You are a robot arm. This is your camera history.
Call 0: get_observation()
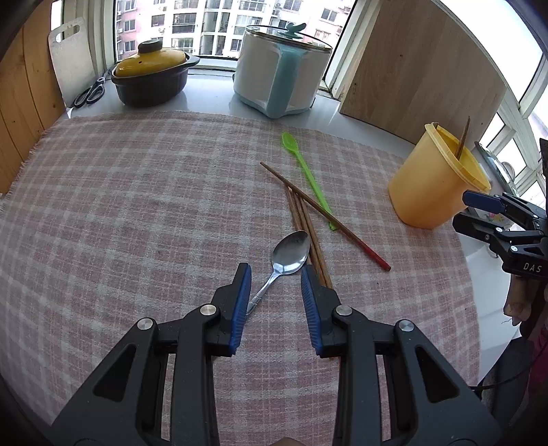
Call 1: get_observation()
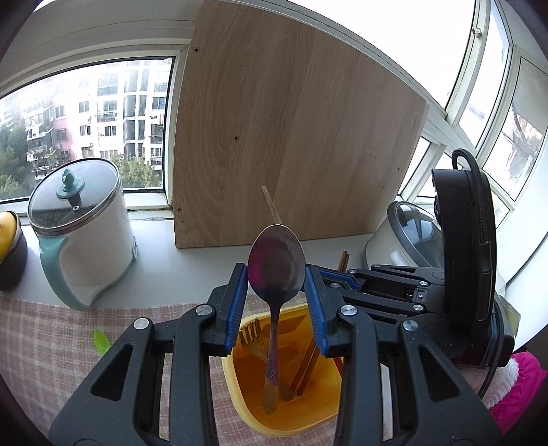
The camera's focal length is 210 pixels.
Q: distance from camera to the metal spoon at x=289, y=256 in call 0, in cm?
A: 21.8 cm
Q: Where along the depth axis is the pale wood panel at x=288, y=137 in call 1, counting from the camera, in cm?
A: 31.7 cm
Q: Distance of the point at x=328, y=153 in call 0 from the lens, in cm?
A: 33.3 cm
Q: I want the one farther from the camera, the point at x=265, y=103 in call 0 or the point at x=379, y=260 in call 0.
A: the point at x=265, y=103 in call 0
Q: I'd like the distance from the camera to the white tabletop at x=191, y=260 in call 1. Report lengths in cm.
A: 34.9 cm
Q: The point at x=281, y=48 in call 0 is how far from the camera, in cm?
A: 23.5 cm
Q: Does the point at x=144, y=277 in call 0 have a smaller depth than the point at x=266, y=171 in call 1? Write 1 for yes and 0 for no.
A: 1
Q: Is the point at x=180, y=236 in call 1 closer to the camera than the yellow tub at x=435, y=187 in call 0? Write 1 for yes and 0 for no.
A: 0
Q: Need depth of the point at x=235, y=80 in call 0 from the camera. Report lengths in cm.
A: 34.3 cm
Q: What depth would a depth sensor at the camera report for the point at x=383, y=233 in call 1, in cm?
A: 39.2 cm
